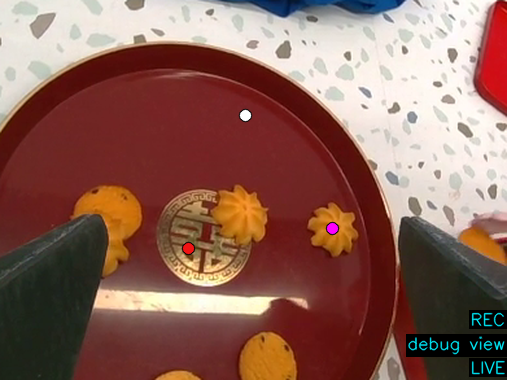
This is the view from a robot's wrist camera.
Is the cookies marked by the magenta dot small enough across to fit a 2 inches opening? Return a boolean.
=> True
